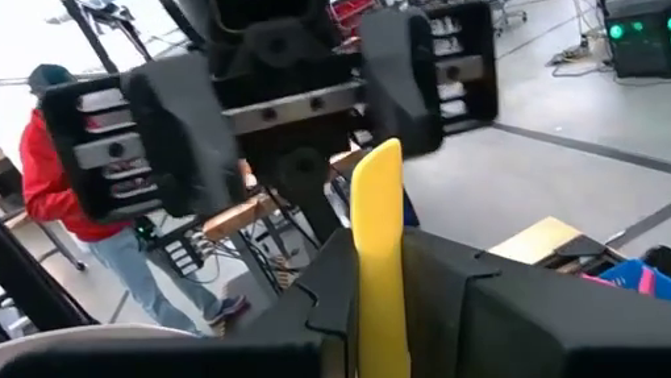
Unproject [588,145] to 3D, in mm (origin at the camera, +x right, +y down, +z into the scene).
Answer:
(1577, -271, 2632)

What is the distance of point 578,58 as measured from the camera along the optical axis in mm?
3936

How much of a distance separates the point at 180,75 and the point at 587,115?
340.6cm

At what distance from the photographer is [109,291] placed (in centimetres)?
404.3

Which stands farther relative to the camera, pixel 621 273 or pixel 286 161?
pixel 621 273

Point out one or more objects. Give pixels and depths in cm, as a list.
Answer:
- blue tray [630, 271]: 58.4 cm

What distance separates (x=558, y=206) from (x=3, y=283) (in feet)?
7.78

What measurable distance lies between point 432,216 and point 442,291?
109.47 inches

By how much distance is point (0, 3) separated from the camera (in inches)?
144.12

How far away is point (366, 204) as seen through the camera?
0.304 ft

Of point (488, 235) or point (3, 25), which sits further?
point (3, 25)

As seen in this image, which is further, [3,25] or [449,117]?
[3,25]

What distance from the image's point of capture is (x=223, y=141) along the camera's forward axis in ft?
0.48

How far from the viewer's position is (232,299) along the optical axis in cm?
279.2

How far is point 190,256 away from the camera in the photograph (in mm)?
1988

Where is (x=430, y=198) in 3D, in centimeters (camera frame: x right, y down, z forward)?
(66.7, 6.3, 299.5)

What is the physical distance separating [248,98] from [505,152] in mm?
3189

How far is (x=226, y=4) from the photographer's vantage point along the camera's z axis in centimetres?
17.5
